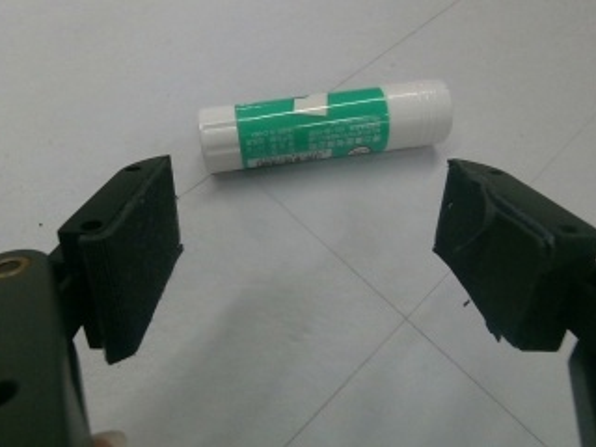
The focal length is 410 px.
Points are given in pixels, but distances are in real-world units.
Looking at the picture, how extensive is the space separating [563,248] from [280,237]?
96mm

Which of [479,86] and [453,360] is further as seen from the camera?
[479,86]

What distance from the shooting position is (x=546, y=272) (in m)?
0.075

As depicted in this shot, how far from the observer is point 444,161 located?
168mm

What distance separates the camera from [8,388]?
2.01 inches

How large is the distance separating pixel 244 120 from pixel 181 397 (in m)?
0.098

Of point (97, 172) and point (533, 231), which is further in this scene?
point (97, 172)

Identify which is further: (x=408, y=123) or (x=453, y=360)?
(x=408, y=123)

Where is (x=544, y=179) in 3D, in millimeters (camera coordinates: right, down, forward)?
(98, -17, 165)

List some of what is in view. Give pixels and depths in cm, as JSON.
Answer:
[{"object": "glue stick", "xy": [325, 127], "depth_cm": 15.2}]

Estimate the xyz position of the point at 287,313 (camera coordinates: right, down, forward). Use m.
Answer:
(-0.004, 0.031, 0.139)

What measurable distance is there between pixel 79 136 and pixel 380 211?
0.134 m

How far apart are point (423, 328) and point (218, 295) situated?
0.071 metres

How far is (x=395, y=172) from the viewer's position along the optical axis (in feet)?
0.549

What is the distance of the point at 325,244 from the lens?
5.97 inches

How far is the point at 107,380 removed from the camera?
0.127 metres

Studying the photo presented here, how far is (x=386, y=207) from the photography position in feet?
0.523

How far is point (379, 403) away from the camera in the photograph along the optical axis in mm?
125
